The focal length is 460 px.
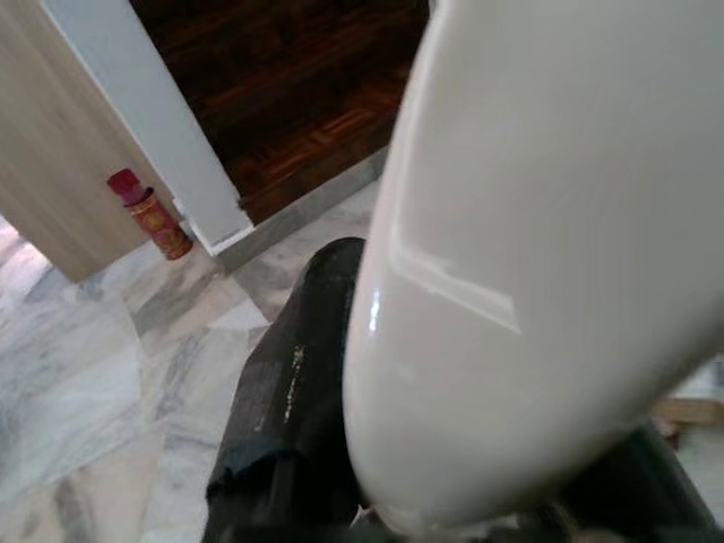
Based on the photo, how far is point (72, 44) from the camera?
907 millimetres

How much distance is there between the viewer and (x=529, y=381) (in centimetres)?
6.0

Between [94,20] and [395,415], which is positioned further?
[94,20]

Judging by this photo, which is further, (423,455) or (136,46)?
(136,46)

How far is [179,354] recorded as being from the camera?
45.93 inches

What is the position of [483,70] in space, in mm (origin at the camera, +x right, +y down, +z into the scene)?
(16, -26, 61)

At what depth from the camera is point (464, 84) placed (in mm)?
63

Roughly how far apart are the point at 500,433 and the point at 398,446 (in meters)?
0.01

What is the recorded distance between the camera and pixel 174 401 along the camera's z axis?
3.500 ft

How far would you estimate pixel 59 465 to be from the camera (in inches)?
40.75

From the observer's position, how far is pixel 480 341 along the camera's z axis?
63 millimetres

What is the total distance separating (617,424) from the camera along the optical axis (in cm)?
6.1

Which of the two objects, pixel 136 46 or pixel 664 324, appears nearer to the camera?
pixel 664 324

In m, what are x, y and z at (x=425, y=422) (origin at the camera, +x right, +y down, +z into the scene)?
(0.009, 0.022, 0.065)

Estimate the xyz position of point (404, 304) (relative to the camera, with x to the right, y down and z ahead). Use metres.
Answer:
(0.006, 0.006, 0.066)

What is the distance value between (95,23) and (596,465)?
3.688 ft

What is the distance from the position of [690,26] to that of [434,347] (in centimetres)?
5.0

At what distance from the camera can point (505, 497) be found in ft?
0.21

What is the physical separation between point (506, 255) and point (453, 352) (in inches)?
0.60
